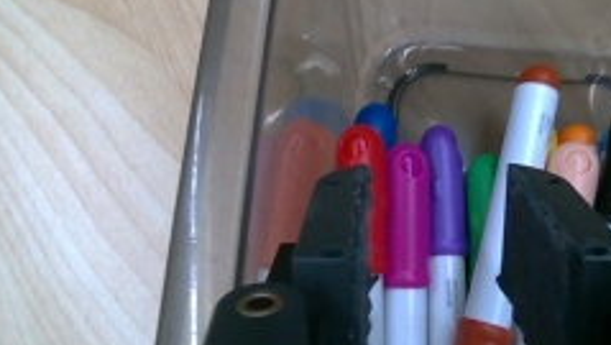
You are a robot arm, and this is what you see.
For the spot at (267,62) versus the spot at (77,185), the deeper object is the spot at (77,185).
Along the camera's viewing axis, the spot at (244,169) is 3.2 in out.
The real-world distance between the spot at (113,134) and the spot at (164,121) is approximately 0.8 in.
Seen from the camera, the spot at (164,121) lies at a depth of 8.9 in.
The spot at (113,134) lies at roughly 8.9 in from the camera.
